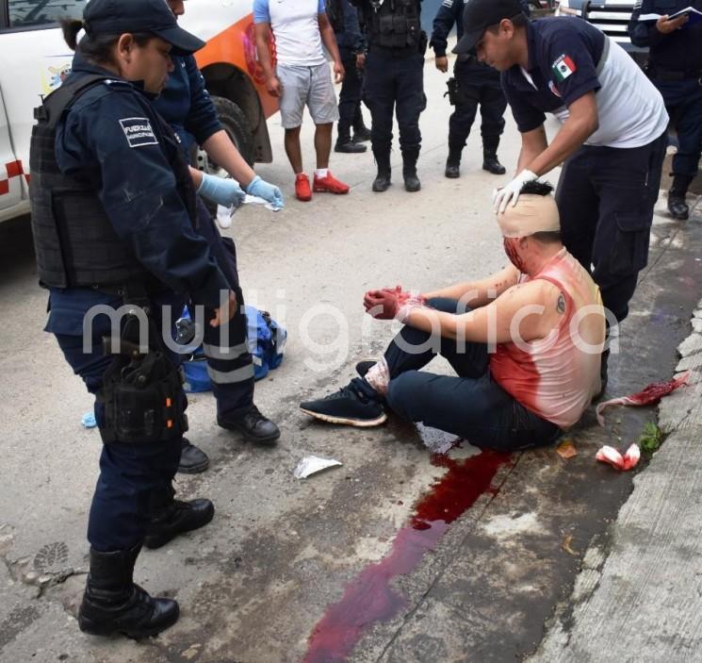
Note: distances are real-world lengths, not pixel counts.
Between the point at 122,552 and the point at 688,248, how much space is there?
4328 mm

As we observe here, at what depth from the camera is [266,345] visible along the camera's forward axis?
4074 millimetres

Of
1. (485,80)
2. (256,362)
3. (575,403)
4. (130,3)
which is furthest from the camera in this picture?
(485,80)

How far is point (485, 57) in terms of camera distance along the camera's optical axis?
11.3 ft

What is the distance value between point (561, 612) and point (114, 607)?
1.31 metres

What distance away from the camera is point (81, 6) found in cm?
508

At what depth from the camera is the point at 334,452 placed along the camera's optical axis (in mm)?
3455

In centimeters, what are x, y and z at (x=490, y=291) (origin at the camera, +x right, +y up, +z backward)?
(58, 16, -354)

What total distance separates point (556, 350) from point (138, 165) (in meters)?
1.65

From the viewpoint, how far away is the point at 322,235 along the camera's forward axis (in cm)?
597

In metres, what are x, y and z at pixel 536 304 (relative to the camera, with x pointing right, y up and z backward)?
(0.66, 0.10, -3.00)

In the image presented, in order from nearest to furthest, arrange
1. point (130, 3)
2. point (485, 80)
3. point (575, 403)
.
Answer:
point (130, 3), point (575, 403), point (485, 80)

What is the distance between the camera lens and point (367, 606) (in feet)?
8.57

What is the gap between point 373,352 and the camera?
14.2 ft

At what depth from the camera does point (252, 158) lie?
6.56 meters

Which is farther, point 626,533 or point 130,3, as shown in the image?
point 626,533

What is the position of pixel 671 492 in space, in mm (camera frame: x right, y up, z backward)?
(1130, -568, -3000)

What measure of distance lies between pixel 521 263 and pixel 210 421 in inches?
59.6

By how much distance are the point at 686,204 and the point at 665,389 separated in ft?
9.67

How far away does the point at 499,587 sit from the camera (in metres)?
2.66

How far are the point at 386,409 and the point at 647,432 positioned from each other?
1.06m

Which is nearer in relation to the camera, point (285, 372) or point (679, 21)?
point (285, 372)

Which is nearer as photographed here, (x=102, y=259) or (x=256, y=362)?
(x=102, y=259)
